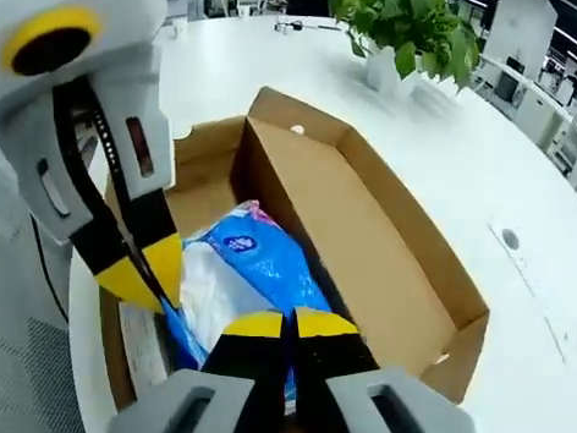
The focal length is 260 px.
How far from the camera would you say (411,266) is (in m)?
0.24

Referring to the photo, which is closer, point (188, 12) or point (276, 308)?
point (276, 308)

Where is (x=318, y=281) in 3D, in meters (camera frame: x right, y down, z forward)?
(0.020, 0.044, 0.169)

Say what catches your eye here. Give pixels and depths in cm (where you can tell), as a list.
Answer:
- box (386, 236): 25.5 cm
- pack (264, 261): 14.3 cm
- desk (533, 224)
- plant (411, 28): 36.4 cm

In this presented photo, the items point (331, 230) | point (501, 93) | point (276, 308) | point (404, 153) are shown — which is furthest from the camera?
point (501, 93)

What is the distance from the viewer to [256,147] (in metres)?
0.25

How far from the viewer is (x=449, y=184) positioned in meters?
0.36

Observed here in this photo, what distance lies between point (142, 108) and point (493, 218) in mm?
462

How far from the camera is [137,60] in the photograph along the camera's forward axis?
77 millimetres

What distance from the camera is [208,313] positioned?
135 millimetres

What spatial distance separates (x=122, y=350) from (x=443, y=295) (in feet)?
0.96

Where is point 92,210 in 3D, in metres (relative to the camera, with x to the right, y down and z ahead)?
(-0.083, 0.000, 0.086)

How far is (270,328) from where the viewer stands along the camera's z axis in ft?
0.30

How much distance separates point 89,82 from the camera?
7.1 cm

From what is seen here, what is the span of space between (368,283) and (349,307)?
3.9 centimetres

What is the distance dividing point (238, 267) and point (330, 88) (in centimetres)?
52.1

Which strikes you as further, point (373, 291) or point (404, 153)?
point (404, 153)

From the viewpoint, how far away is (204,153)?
27.6cm
